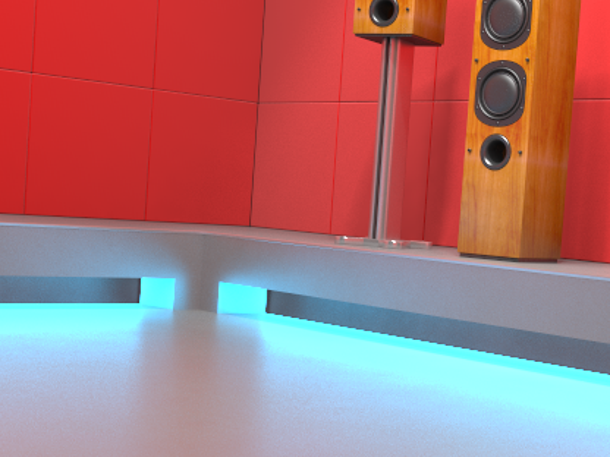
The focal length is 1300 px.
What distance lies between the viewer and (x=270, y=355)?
3132 millimetres

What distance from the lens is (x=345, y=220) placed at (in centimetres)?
486

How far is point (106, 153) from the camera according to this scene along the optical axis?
4872 millimetres

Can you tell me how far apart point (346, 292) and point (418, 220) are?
0.98m

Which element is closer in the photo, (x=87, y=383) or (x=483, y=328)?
(x=87, y=383)

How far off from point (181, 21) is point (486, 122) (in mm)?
1817

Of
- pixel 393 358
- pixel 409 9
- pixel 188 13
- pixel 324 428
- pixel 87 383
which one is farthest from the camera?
pixel 188 13

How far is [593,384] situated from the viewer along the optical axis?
2974 mm

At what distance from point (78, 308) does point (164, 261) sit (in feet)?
1.01

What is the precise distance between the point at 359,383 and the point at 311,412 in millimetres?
430

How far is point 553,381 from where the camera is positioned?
298cm

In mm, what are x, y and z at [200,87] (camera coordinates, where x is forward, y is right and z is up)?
(5119, -404, 548)

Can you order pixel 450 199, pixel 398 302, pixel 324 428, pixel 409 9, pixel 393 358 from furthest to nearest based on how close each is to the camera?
pixel 450 199
pixel 409 9
pixel 398 302
pixel 393 358
pixel 324 428

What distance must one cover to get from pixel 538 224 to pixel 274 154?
182 centimetres

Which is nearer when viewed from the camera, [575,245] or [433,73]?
[575,245]

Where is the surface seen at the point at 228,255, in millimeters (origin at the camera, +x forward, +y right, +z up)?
(4090, -239, -86)

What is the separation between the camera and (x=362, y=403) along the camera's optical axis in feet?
8.11

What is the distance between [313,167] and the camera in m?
5.02

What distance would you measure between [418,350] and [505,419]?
1055 millimetres

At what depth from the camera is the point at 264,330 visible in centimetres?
370

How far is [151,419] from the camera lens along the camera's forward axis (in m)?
2.16

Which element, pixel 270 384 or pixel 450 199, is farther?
pixel 450 199

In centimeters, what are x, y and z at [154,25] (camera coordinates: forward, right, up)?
(497, -56, 76)
